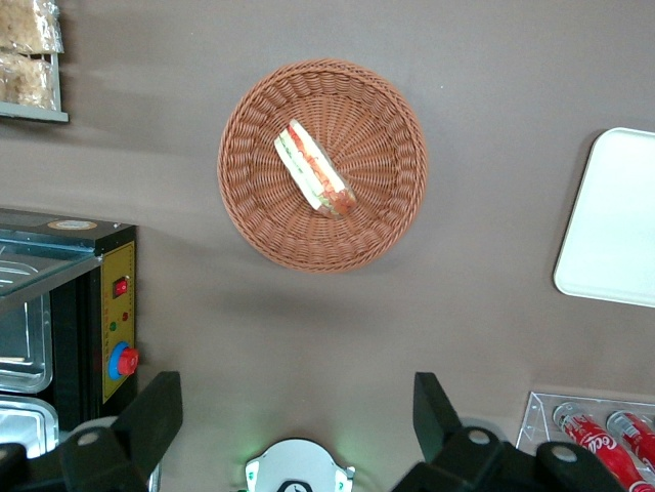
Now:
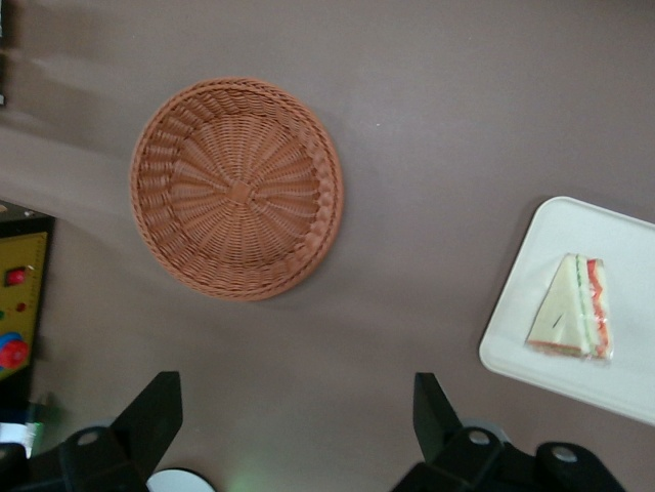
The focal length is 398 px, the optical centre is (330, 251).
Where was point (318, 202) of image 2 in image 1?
[397, 168]
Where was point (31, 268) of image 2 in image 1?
[127, 277]
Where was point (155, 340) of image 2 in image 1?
[252, 326]
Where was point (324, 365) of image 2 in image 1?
[416, 318]
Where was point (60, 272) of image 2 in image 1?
[149, 277]
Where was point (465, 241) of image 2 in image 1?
[532, 183]
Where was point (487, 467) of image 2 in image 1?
on the gripper
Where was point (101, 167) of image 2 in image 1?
[176, 168]
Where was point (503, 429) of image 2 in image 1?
[580, 345]
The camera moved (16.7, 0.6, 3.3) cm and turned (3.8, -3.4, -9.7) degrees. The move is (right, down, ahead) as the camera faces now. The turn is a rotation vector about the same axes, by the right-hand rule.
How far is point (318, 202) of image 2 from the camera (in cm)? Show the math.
In image 1: (397, 168)
Lens distortion: small
Corrected for the turn = (397, 168) rotated by (-3.8, 3.4, 9.7) degrees = (432, 209)
Parallax in x = 432 - 318 = 114 px
Pixels from centre = 432 - 330 = 102 px
Depth = (focal length * move right - pixels from centre * move ahead) / parallax = (398 * 16.7 - 102 * 3.3) / 114 = (6646.6 - 336.6) / 114 = 6310 / 114 = 55.4 cm
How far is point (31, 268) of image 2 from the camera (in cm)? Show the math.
In image 1: (127, 277)
Lens distortion: small
Corrected for the turn = (127, 277) rotated by (-3.8, 3.4, 9.7) degrees = (152, 271)
Parallax in x = 152 - 31 = 121 px
Pixels from centre = 152 - 330 = -178 px
Depth = (focal length * move right - pixels from centre * move ahead) / parallax = (398 * 16.7 - (-178) * 3.3) / 121 = (6646.6 - (-587.4)) / 121 = 7234 / 121 = 59.8 cm
